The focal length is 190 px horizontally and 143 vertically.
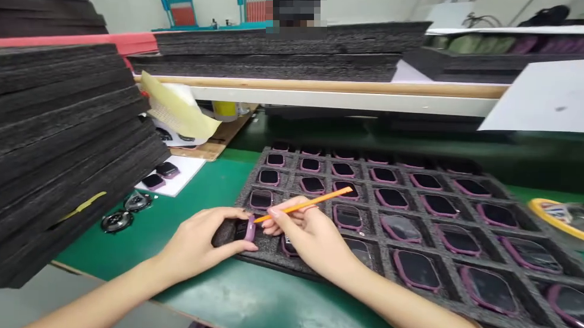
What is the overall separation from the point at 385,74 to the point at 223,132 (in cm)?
41.5

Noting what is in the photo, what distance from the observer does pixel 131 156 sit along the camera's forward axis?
0.30 meters

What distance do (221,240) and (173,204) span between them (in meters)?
0.16

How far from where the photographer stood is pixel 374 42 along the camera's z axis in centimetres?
24.8

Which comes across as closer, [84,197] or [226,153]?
[84,197]

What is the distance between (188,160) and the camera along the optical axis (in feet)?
1.38

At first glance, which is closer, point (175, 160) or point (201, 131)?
point (201, 131)

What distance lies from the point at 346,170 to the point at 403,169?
0.11 meters

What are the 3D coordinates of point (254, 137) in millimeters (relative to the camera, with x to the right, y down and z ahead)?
(-145, -132, 700)

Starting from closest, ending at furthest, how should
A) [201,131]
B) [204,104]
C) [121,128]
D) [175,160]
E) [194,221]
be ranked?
[194,221] < [121,128] < [201,131] < [175,160] < [204,104]

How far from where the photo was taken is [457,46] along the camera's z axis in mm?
302

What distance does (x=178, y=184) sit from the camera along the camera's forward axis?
14.19 inches

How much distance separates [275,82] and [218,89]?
9.8 centimetres

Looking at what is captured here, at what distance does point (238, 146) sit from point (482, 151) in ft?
2.40

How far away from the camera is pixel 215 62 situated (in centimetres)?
26.7

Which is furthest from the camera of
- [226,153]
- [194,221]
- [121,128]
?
[226,153]

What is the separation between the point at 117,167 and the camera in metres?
0.28

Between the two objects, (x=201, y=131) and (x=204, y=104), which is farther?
(x=204, y=104)

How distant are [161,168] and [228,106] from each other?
0.33 m

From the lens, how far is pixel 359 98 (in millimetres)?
306

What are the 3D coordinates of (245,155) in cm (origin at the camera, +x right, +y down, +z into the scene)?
(-12.2, -2.8, 48.4)

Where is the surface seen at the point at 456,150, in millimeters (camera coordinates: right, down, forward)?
(461, -57, 696)

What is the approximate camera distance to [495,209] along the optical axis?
0.39 metres
